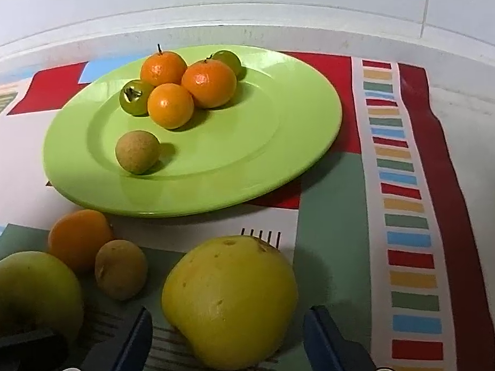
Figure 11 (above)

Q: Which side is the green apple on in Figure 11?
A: left
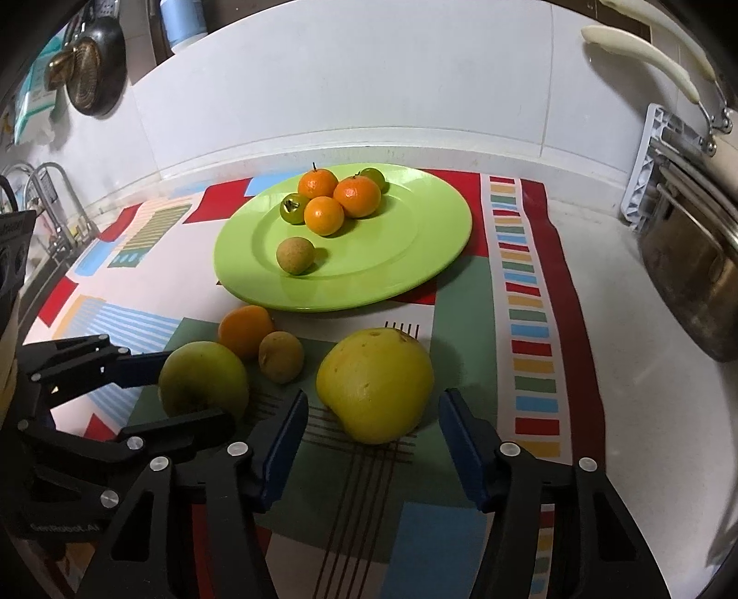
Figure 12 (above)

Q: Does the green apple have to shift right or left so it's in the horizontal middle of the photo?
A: right
